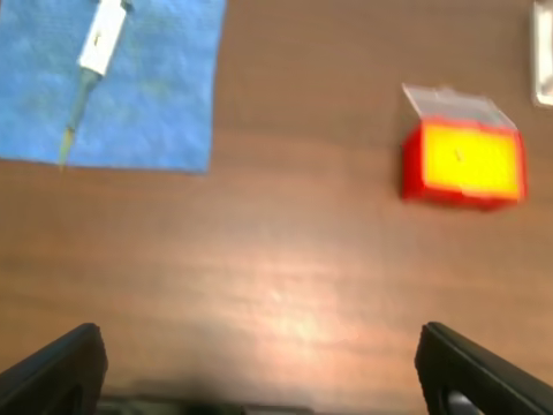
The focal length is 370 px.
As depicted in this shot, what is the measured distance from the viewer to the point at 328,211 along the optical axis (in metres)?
0.46

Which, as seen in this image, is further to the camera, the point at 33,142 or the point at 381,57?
the point at 381,57

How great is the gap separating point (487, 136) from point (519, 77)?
174 mm

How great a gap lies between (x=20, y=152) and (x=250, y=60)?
0.31 metres

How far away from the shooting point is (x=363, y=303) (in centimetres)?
43.7

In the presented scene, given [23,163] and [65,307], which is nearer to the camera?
[65,307]

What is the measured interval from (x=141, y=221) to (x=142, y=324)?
0.376 ft

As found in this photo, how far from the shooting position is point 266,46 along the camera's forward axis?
0.51 m

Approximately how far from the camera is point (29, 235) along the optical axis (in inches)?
15.85

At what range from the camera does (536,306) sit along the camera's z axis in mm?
465

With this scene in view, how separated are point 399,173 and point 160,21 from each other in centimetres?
37.4

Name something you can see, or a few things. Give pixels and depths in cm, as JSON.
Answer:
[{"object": "cloth", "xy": [145, 105], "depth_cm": 46.0}, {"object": "pipette", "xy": [104, 36], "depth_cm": 45.1}]

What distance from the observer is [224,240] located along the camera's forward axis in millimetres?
433

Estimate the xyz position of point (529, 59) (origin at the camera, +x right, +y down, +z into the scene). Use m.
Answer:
(0.365, -0.214, 0.563)

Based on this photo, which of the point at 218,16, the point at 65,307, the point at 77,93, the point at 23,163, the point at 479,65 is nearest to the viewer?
the point at 65,307

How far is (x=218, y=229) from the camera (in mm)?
435

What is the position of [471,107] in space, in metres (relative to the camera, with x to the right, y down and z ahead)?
(0.262, -0.134, 0.521)

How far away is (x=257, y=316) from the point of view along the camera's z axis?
16.37 inches
